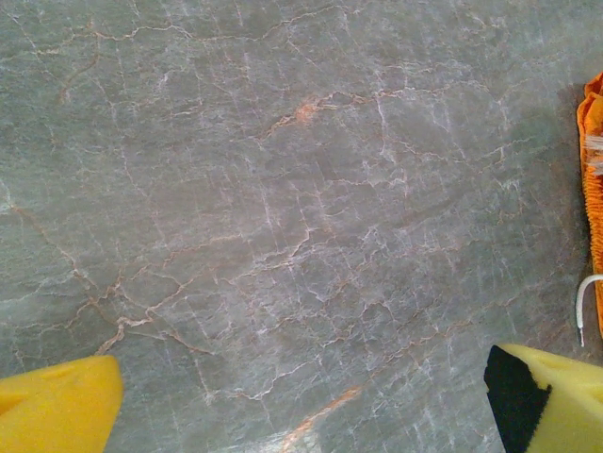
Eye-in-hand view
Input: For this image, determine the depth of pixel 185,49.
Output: I'd say 19.2 cm.
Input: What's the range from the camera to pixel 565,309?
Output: I'd estimate 33.5 cm.
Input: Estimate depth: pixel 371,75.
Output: Looks like 25.5 cm.
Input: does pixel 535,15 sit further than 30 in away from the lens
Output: Nope.
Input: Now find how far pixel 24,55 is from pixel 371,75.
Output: Around 19.7 cm, point to point.
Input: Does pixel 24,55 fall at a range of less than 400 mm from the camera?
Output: Yep.
